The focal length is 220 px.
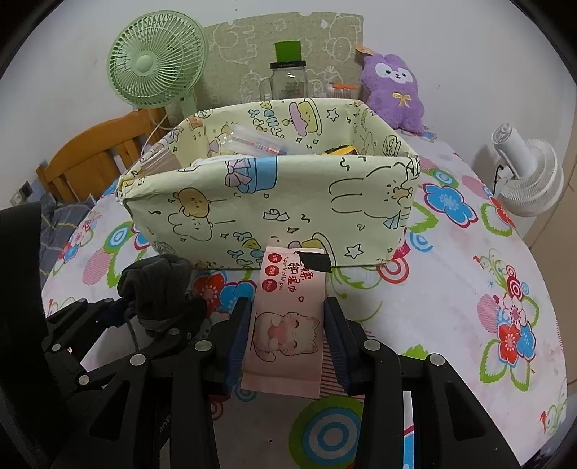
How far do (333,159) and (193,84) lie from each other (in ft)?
1.277

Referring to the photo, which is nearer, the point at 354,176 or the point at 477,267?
the point at 354,176

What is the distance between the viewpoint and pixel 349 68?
0.400 m

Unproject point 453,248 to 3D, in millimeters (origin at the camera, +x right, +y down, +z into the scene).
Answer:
(165, 1, 174)

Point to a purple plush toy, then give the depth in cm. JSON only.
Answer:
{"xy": [392, 90], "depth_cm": 33.5}

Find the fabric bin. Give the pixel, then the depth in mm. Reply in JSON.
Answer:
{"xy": [274, 202], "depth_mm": 124}

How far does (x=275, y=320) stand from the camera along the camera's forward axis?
11.1 centimetres

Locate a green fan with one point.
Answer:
(157, 60)

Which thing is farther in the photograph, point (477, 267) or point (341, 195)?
point (477, 267)

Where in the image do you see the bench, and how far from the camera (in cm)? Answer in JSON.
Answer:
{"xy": [450, 325], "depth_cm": 12.9}

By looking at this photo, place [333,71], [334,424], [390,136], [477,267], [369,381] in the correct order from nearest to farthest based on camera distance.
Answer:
1. [369,381]
2. [334,424]
3. [390,136]
4. [477,267]
5. [333,71]

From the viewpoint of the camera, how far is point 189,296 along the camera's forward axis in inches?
6.20

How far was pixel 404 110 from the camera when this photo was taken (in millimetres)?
346

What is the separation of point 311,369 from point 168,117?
701 mm

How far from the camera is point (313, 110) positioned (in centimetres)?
20.3

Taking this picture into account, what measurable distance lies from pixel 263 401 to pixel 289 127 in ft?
0.822

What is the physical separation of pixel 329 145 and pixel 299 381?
9.05 inches

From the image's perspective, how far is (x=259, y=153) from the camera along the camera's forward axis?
0.215 metres

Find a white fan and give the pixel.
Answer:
(526, 173)

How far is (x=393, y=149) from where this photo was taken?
124 mm

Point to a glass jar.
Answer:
[289,81]

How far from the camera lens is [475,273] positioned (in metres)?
0.153

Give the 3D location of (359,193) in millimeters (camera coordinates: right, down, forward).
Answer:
(40, -30, 115)
